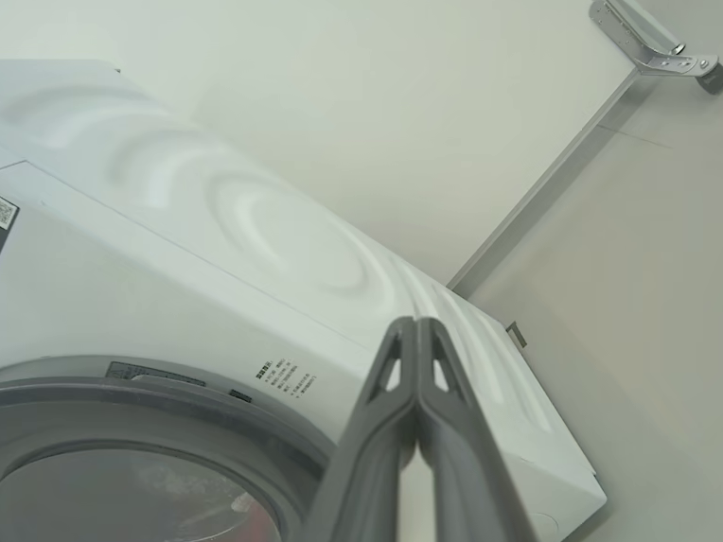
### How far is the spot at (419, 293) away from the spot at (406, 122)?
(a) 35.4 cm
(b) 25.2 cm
(a)

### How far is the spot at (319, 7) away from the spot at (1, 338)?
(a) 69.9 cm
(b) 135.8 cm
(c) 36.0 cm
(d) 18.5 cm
(a)

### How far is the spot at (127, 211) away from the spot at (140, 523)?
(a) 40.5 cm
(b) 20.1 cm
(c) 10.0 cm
(a)

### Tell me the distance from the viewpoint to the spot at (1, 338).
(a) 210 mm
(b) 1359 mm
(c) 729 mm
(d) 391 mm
(d)

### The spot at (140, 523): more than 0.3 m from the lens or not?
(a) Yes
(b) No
(a)

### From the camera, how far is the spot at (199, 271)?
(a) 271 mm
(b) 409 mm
(b)

